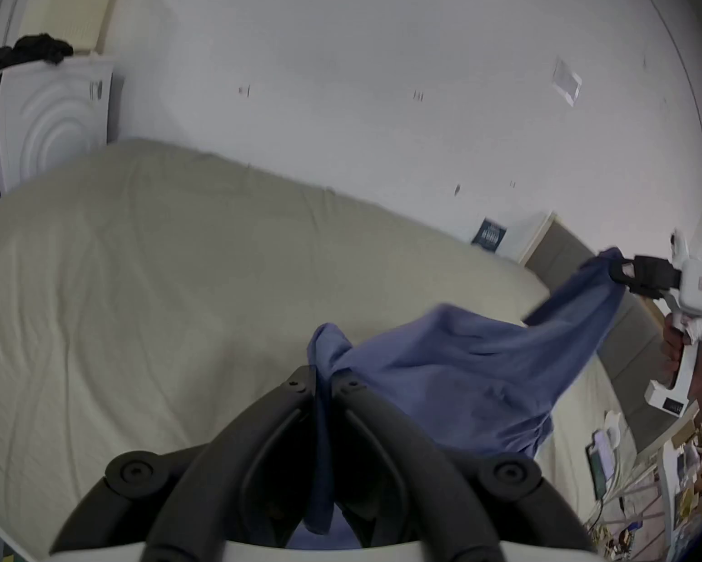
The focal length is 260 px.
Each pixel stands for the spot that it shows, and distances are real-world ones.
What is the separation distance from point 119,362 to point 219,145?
0.954 metres

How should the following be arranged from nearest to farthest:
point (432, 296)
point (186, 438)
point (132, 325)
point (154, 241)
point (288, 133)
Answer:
1. point (186, 438)
2. point (132, 325)
3. point (154, 241)
4. point (432, 296)
5. point (288, 133)

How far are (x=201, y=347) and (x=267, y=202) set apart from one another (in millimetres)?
486

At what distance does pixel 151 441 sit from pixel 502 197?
144.7 cm

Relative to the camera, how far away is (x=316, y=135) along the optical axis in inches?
34.74

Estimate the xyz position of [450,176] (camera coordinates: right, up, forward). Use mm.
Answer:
(449, 450, 1028)

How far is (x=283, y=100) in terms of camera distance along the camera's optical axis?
786mm

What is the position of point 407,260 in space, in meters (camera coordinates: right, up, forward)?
(0.159, 0.055, 0.717)

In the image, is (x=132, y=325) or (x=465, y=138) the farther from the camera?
(x=465, y=138)

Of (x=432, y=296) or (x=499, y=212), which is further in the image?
(x=499, y=212)

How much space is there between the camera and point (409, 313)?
53.2 cm

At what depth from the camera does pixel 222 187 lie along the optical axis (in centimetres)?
63.1

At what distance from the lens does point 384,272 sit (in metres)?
0.616

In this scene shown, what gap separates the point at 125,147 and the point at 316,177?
2.547 feet

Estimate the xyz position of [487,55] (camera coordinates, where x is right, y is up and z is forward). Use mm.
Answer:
(602, 895, 688)

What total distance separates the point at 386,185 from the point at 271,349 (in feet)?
2.941

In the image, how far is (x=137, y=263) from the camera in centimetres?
32.3

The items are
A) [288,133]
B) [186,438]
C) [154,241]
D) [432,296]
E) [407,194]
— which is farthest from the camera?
[407,194]

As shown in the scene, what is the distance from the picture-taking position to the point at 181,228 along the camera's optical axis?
0.432 m

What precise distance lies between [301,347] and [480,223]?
116.2cm

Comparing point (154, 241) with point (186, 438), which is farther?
point (154, 241)

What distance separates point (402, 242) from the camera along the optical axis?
2.649ft

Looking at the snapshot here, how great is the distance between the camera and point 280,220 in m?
0.615
